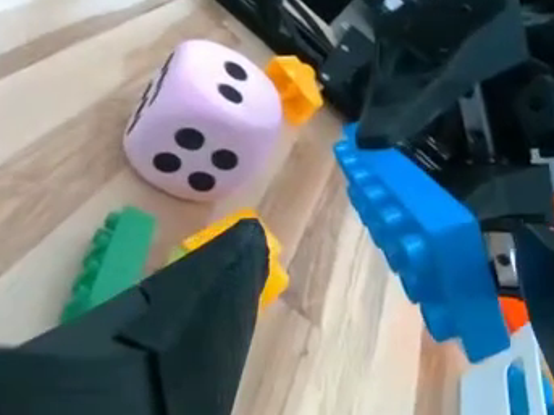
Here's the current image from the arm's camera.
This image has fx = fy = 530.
Does the claw lie to the right of the yellow block at column 289, row 73 here?
Answer: Yes
Hey, if someone wanted to slide the green block at column 113, row 259 so it lines up with the gripper, would they push it right or left in the photo?
Answer: Right
In the displayed image, does the yellow block at column 289, row 73 lie down or up relative to the green block at column 113, row 259?
Answer: Up
Would a robot that picked up the green block at column 113, row 259 and carried it to the yellow block at column 289, row 73 need to move it farther from the camera or closer to the camera?
Answer: Farther
